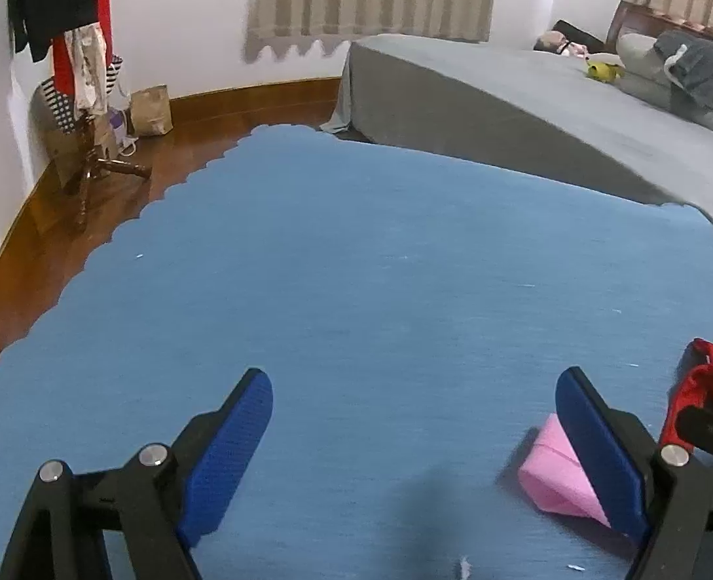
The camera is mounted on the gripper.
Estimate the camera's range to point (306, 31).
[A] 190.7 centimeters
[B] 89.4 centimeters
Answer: A
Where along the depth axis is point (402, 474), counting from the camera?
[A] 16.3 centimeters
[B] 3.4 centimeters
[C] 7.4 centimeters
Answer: A
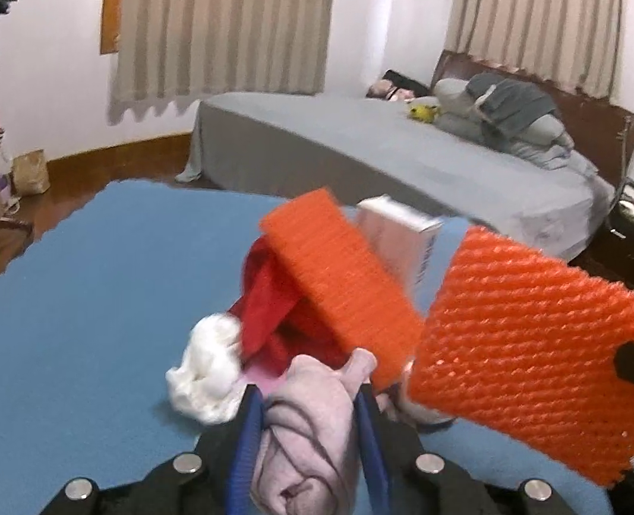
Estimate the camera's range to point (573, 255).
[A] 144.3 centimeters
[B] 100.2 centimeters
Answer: A
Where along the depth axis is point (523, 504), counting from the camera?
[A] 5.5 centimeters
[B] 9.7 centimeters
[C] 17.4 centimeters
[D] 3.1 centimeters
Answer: A
